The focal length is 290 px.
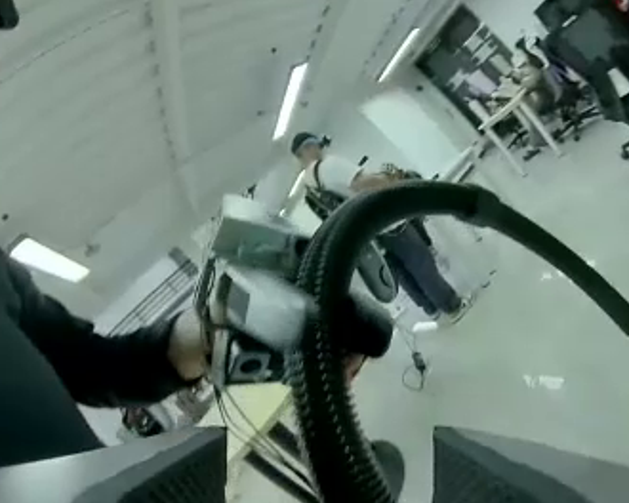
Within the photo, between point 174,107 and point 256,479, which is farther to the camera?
point 174,107

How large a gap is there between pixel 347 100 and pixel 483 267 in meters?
4.396

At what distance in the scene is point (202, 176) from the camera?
3.887 m

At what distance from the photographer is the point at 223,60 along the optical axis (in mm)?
2511

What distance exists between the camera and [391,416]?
4.738ft

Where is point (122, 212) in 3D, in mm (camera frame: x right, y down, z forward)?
(-2221, -499, 3049)

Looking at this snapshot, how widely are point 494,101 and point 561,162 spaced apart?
1.013m

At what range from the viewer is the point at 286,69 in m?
3.389

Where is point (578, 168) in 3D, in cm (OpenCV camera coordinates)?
(229.1, -80.3, 197.4)

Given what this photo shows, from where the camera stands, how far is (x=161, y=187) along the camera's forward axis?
332.2 cm

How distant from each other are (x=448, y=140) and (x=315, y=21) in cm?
346.8

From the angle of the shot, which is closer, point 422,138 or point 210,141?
point 210,141

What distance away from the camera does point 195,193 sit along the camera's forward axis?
4075 mm

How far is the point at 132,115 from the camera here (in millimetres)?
2202

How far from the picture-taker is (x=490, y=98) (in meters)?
2.819

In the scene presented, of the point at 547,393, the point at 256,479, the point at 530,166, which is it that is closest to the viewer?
the point at 547,393

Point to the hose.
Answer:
(340, 397)

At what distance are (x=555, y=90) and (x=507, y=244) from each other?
1892mm
